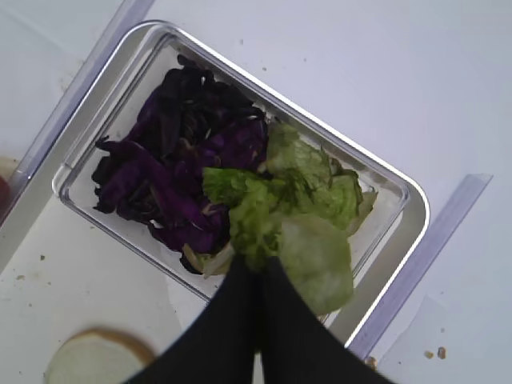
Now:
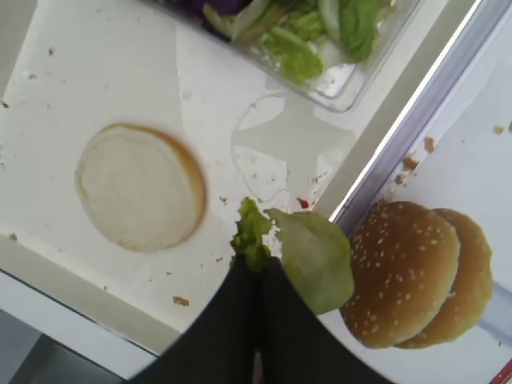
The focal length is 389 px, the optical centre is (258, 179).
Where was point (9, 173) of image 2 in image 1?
out of view
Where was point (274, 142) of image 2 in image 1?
hidden
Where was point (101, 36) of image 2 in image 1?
[89, 249]
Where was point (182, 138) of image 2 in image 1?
[151, 343]
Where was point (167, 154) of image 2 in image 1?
[135, 364]
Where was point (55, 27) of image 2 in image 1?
[49, 239]
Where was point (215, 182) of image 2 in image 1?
out of view
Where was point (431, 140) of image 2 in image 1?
[373, 360]
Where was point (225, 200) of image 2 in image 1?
out of view
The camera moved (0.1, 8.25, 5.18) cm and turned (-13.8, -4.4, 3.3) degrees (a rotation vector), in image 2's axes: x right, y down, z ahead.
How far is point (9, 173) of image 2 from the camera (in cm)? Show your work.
In image 1: out of view, so can't triangulate
Depth by eye ≈ 29.7 cm
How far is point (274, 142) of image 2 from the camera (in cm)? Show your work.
In image 1: hidden, so can't triangulate
Depth by eye ≈ 27.1 cm
